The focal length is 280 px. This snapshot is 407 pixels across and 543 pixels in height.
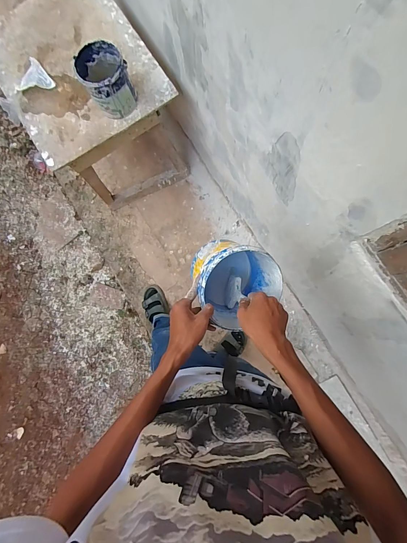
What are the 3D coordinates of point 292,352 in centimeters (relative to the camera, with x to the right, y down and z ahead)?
(14.1, 12.8, 44.6)

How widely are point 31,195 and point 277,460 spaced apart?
1.93 meters

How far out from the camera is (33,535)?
0.26m

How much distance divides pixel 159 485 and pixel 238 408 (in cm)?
16.7

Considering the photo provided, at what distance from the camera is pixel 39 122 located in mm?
1072

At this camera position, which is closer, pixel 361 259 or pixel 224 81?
pixel 361 259

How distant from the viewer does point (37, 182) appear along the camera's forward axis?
174.3 cm

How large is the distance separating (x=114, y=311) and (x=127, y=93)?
3.444ft

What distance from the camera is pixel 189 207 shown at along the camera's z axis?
60.12 inches

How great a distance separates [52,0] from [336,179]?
136.3cm

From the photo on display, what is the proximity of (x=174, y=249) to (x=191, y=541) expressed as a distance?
134.2 centimetres

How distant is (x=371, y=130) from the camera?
0.45 metres

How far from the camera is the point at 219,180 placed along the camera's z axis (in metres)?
1.39

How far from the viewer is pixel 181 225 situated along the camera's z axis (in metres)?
1.52

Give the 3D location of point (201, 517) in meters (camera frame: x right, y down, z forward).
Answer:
(-0.001, 0.204, 0.234)

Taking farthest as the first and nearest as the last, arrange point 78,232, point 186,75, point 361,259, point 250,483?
point 78,232 > point 186,75 > point 361,259 > point 250,483

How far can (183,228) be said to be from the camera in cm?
151.9

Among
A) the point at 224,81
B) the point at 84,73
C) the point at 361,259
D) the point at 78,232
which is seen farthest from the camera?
the point at 78,232

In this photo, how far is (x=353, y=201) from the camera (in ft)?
1.94

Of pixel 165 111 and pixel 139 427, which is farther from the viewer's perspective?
pixel 165 111

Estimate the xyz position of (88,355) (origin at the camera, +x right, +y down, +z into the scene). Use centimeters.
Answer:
(-63.3, 46.3, 155.5)

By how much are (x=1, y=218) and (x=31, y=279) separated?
430 mm
